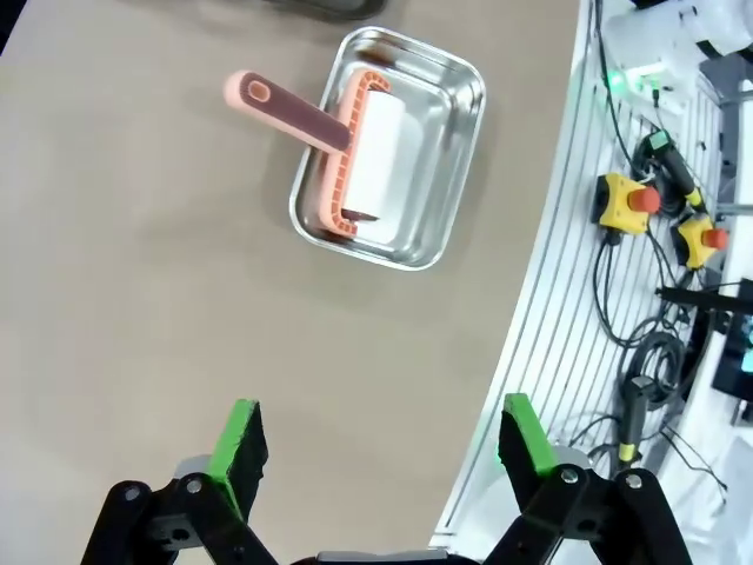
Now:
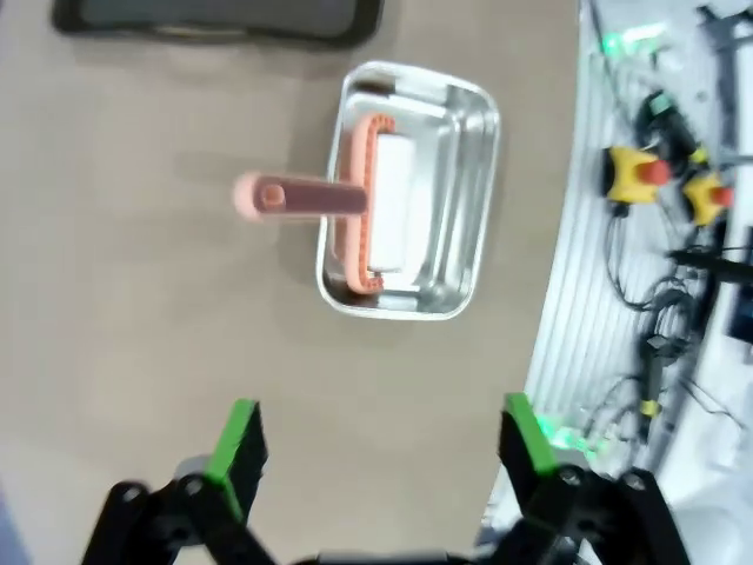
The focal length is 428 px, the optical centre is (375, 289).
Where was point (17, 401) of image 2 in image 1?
out of view
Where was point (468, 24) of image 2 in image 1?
[471, 21]
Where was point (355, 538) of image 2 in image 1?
[293, 526]
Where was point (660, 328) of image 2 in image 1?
[646, 370]
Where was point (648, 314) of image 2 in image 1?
[635, 352]
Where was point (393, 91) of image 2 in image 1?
[392, 65]
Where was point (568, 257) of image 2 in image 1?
[555, 278]
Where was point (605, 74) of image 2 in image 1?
[607, 107]
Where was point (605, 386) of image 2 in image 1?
[582, 423]
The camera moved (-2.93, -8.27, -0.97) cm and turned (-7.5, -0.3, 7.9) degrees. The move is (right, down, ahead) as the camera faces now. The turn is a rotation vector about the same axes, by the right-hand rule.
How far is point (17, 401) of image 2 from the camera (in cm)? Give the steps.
Match in image 1: out of view, so can't triangulate
Depth ≈ 30.5 cm
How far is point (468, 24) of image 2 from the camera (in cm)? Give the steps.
Match in image 1: (471, 21)
Lens distortion: too large to triangulate
Depth ≈ 34.2 cm
